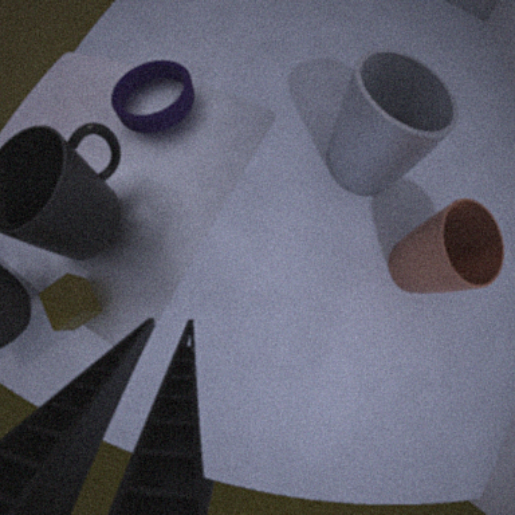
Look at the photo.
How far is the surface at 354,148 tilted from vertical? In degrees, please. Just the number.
2
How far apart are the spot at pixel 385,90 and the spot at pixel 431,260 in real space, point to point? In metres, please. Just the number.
0.15
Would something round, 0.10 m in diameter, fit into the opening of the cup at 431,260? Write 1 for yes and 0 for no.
0
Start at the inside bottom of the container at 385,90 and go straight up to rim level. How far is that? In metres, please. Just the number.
0.11
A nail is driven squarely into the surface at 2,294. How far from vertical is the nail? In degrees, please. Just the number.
85
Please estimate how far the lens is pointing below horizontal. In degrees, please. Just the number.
79
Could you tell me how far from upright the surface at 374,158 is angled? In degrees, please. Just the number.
2
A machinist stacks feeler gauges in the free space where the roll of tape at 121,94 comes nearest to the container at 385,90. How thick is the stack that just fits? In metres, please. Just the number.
0.15
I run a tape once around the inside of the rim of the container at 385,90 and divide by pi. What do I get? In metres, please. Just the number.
0.08
